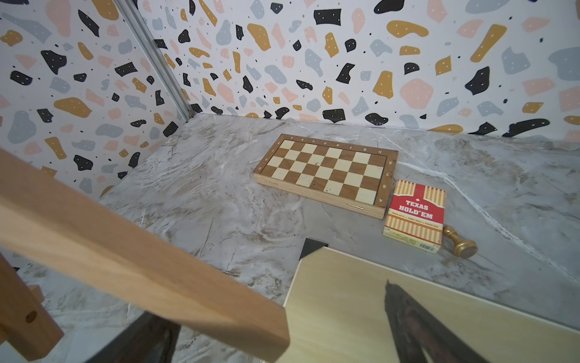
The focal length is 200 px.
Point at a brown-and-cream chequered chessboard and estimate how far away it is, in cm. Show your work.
Position in the image: (341, 174)
Opposite edges: (266, 154), (391, 185)
Apparent size = √((391 − 266)² + (185 − 154)²) = 129 px
True size ≈ 23.6 cm
Depth = focal length × true size ÷ apparent size = 200 × 23.6 ÷ 129 = 36.6 cm
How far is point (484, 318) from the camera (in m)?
0.215
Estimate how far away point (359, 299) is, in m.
0.246
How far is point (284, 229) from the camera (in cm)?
33.4
